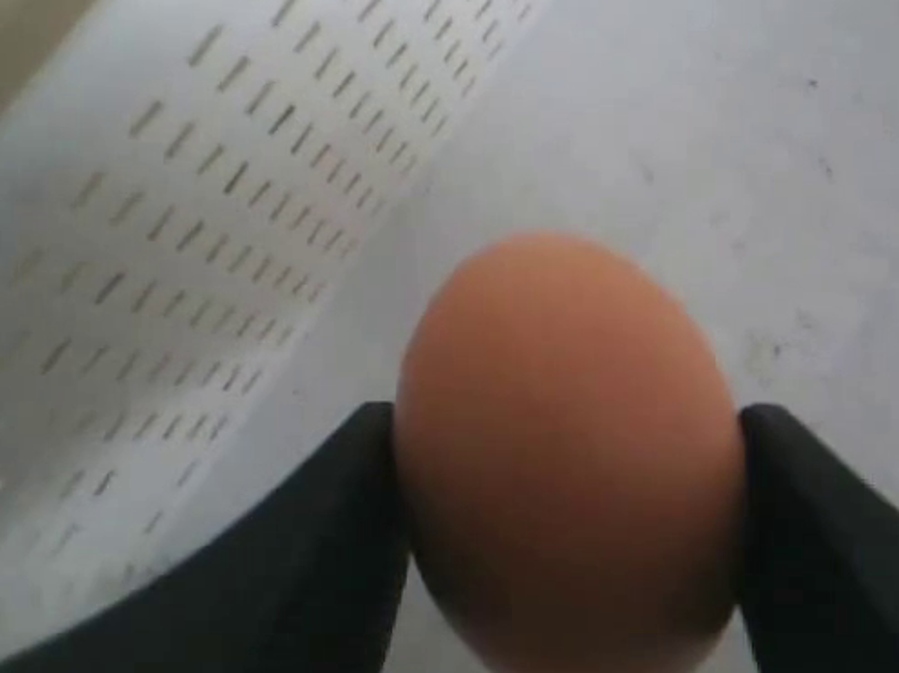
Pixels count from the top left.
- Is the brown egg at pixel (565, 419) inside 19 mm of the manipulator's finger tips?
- no
